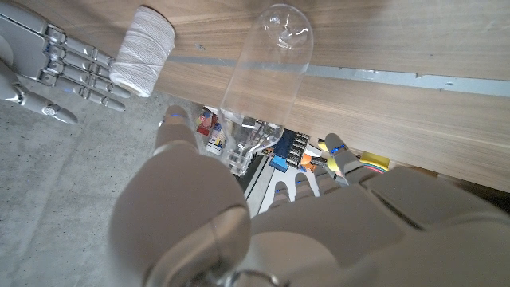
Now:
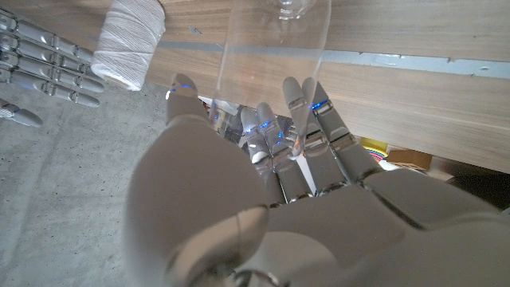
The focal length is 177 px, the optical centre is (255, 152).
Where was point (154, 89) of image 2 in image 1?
[169, 100]
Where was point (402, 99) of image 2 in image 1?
[386, 112]
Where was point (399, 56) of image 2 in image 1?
[373, 71]
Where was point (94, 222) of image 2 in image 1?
[103, 222]
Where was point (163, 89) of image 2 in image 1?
[176, 99]
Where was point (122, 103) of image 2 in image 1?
[138, 111]
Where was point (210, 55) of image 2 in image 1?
[214, 69]
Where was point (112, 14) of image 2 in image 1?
[130, 33]
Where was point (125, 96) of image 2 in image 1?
[141, 105]
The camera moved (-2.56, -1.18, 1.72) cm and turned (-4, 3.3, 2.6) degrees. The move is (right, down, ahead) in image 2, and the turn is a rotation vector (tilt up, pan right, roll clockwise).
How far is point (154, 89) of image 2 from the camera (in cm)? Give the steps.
Same point in image 1: (169, 100)
Lens distortion: small, but non-square pixels can throw off triangulation
Depth by eye ≈ 85.2 cm
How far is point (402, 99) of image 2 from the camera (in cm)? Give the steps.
Same point in image 1: (386, 112)
Lens distortion: small
Without the rotation = (386, 112) rotated by (4, -3.3, -2.6) degrees = (371, 95)
Disparity in x = 371 - 402 = -31 px
Pixels from centre = 371 - 255 = 116 px
Depth = (focal length * move right - pixels from centre * move ahead) / disparity = (177 * (-2.56) - 116 * 1.72) / (-31) = (-453.12 - 199.52) / (-31) = -652.64 / (-31) = 21.1 cm
